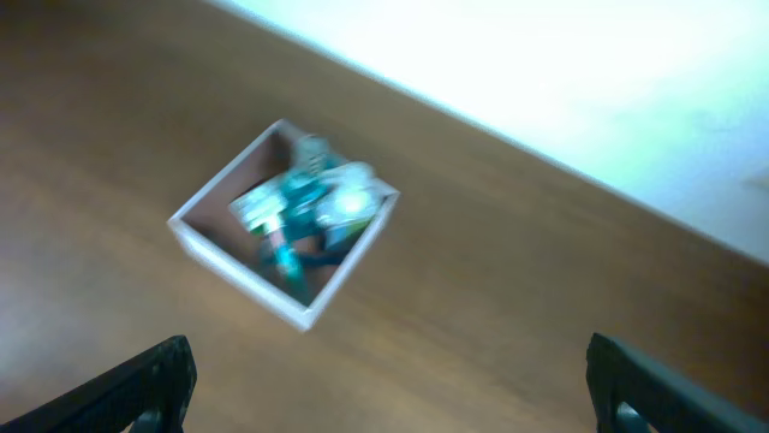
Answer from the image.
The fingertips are 41.5 cm off the table.
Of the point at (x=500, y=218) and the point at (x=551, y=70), the point at (x=551, y=70) is higher.
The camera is 51.3 cm above the table.
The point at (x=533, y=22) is 20.9 cm above the table.
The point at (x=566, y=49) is 19.4 cm above the table.
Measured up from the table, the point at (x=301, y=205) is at 10.1 cm.
